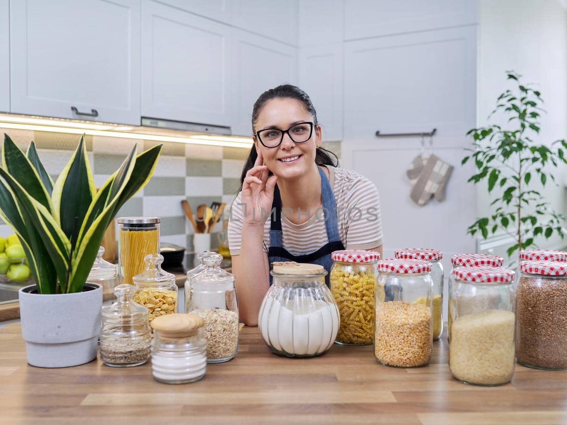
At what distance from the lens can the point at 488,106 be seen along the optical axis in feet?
9.64

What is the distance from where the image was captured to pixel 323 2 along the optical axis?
3.20m

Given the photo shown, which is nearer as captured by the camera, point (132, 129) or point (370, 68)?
point (132, 129)

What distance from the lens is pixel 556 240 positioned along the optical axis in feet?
13.0

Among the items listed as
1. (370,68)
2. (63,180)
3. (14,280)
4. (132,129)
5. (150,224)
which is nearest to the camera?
(63,180)

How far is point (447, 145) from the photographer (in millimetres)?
2879

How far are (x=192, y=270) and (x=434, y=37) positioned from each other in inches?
89.3

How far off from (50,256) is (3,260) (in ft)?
4.29

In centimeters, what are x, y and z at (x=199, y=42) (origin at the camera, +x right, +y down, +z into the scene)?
(-41, -84, 266)

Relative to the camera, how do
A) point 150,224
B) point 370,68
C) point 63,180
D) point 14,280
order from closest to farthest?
1. point 63,180
2. point 150,224
3. point 14,280
4. point 370,68

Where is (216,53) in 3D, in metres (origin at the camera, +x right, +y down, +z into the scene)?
(-0.34, -0.80, 2.75)

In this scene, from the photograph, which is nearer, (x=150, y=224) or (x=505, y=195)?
(x=150, y=224)

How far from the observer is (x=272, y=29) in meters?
3.07

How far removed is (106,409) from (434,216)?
7.93 feet

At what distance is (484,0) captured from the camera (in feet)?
9.29

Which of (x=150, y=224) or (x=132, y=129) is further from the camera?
(x=132, y=129)

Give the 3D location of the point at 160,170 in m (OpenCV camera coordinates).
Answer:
(-0.66, -0.23, 2.94)

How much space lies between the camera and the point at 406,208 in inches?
120

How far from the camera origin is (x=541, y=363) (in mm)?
967

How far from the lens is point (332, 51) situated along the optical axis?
319cm

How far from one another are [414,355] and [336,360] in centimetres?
15

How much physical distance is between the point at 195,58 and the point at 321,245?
1.36 m

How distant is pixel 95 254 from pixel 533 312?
80 cm
